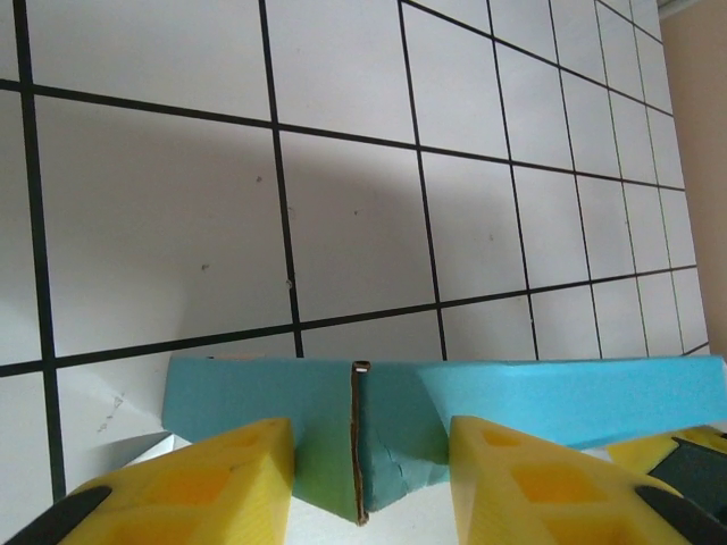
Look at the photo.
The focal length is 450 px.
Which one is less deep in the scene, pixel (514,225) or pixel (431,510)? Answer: Pixel (431,510)
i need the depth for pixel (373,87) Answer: 265 mm
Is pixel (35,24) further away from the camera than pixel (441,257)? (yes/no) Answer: No
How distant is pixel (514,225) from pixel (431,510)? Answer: 205 mm
